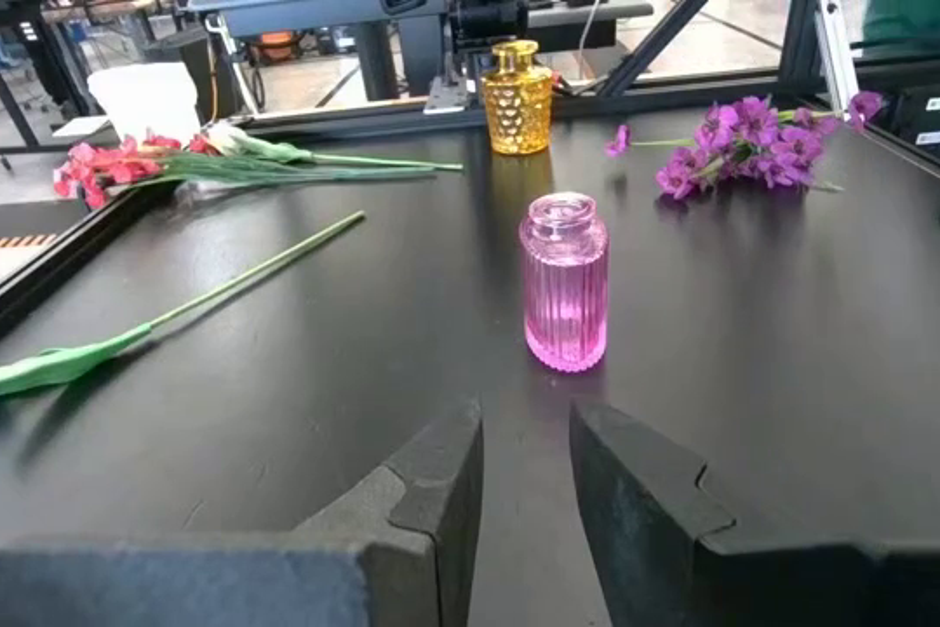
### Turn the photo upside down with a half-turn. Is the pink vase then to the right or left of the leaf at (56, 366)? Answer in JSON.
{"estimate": "left"}

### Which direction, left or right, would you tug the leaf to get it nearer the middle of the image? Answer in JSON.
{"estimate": "right"}

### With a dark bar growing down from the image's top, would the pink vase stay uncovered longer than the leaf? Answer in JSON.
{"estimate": "no"}

